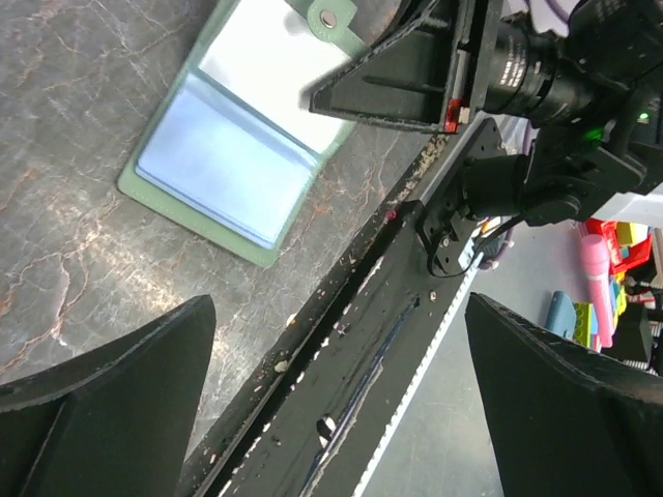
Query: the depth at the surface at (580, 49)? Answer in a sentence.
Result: Seen from the camera, the surface at (580, 49) lies at a depth of 10.7 inches.
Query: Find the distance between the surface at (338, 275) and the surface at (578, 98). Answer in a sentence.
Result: The distance from the surface at (338, 275) to the surface at (578, 98) is 8.4 inches.
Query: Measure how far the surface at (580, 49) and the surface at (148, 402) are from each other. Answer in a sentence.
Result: distance from the surface at (580, 49) to the surface at (148, 402) is roughly 12.0 inches
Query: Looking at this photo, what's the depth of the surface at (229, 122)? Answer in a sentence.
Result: In this image, the depth of the surface at (229, 122) is roughly 10.9 inches.
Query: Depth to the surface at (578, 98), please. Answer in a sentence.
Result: From the lens, the surface at (578, 98) is about 11.7 inches away.
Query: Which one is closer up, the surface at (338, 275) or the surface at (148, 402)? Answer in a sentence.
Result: Measured from the camera, the closer of the surface at (338, 275) and the surface at (148, 402) is the surface at (148, 402).
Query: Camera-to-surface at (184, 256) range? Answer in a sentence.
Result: Relative to the camera, the surface at (184, 256) sits at a depth of 10.6 inches.
